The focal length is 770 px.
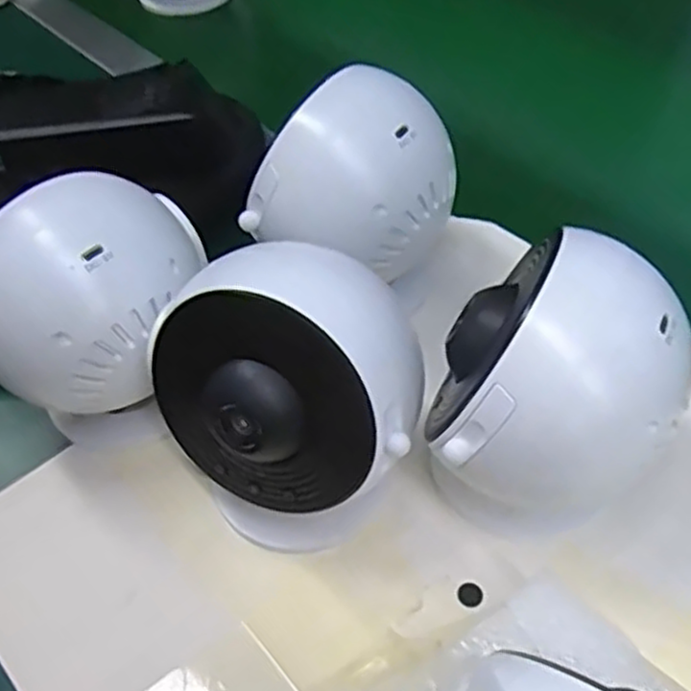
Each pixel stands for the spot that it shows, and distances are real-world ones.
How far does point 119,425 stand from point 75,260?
11.3 centimetres

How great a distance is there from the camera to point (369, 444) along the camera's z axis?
11.14 inches

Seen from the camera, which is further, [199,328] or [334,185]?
[334,185]

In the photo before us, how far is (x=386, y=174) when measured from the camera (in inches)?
13.83

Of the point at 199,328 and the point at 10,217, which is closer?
the point at 199,328

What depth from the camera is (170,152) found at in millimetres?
505

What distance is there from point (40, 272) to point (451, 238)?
0.231 meters

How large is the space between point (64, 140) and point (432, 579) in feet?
1.144

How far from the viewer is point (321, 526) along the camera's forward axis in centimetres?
34.1

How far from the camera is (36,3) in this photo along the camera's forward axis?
3.281ft

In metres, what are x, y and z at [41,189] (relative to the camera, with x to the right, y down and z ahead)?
(-0.127, -0.064, 0.325)

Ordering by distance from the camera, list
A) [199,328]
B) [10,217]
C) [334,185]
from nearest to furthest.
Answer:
[199,328] < [10,217] < [334,185]

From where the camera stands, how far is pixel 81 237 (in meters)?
0.307

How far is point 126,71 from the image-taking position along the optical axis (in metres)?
0.601

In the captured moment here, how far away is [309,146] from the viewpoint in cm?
35.3

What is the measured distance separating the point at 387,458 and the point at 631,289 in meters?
0.106

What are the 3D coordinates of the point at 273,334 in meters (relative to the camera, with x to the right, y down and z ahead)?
(-0.026, -0.003, 0.278)

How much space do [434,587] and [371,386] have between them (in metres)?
0.104

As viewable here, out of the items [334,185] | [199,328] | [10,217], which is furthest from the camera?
[334,185]

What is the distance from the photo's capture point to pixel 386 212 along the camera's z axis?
35.6cm

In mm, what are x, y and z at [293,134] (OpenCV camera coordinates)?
(-24, -94, 354)
